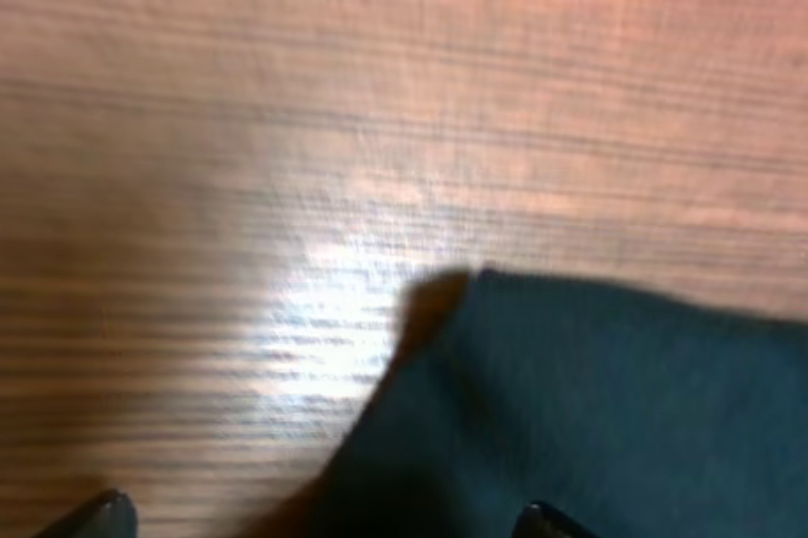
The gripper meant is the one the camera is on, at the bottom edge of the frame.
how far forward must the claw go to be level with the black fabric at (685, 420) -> 36 millimetres
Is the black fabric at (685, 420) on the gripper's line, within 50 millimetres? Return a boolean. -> False
